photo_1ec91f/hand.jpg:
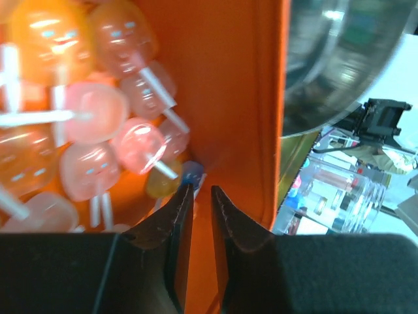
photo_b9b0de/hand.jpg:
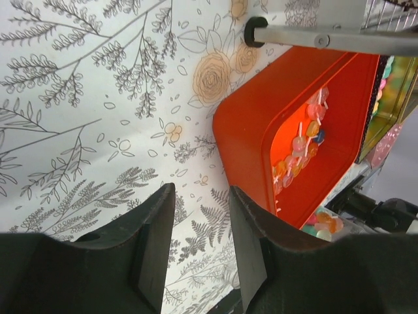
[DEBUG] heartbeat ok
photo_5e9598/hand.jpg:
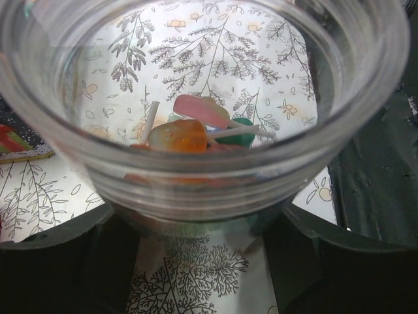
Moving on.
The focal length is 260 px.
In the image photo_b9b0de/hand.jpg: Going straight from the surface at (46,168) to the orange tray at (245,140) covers 0.133 m.
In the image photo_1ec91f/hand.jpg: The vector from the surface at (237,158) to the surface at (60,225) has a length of 0.086 m.
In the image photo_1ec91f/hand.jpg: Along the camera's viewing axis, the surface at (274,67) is 0.091 m out.
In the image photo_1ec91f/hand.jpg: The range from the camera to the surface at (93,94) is 0.089 m.
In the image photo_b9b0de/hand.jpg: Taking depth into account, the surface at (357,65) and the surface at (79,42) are 0.277 m apart.
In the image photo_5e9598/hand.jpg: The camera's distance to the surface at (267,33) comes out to 0.223 m.
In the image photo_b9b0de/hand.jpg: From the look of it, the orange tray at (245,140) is 0.196 m from the camera.
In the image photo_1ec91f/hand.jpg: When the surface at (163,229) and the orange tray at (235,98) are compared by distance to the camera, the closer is the surface at (163,229).
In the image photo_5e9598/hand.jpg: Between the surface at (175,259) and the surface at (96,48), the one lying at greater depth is the surface at (96,48).
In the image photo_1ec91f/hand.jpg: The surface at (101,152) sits 0.098 m from the camera.
